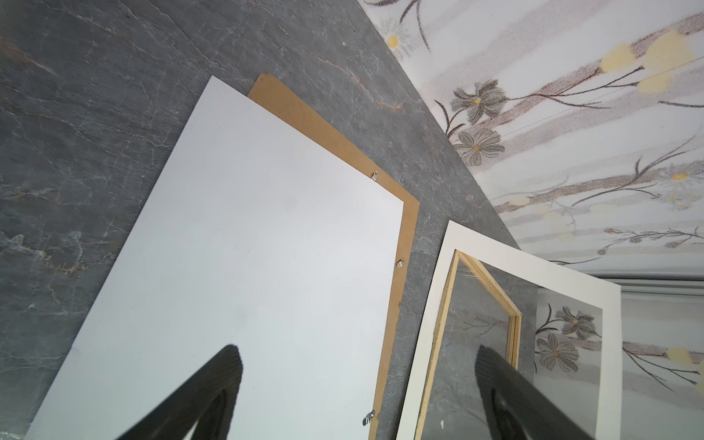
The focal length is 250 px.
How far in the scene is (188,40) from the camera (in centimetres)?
23.7

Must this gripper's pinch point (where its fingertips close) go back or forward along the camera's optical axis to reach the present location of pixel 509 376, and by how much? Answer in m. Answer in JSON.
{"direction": "back", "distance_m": 0.020}

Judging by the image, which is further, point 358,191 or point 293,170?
point 358,191

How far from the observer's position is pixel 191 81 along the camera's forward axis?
23.4 centimetres

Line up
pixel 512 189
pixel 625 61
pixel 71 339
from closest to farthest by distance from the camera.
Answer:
1. pixel 71 339
2. pixel 625 61
3. pixel 512 189

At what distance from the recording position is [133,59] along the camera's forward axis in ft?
0.682

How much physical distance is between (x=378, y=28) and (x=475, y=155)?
338 mm

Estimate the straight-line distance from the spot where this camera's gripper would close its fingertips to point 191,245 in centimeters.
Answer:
19.2

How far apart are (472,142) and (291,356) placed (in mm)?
548

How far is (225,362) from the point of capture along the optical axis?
8.9 cm

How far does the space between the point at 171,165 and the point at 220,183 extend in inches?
1.54

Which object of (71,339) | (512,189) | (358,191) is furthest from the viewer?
(512,189)

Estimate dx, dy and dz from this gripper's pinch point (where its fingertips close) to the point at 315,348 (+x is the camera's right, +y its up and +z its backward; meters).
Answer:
(-0.049, -0.087, -0.182)

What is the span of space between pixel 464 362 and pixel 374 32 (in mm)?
587

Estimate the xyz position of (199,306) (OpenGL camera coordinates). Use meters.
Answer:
(-0.139, -0.072, -0.213)

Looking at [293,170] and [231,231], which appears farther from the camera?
[293,170]

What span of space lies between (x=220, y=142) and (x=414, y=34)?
394 mm

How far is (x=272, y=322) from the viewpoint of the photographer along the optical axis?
0.250 m

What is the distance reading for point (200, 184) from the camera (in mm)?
225

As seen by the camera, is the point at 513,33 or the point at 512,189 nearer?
the point at 513,33

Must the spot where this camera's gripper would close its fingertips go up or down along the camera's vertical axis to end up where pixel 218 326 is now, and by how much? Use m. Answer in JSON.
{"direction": "down", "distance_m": 0.041}

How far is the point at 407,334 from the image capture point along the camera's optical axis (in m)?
0.379

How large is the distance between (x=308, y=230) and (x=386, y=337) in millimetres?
183

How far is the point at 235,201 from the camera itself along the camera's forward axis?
24.3 cm

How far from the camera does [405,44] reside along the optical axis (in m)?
0.463

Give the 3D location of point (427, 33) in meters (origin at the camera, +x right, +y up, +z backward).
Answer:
(0.120, 0.307, -0.438)

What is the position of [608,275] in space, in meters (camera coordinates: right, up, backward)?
(0.768, -0.168, -0.759)
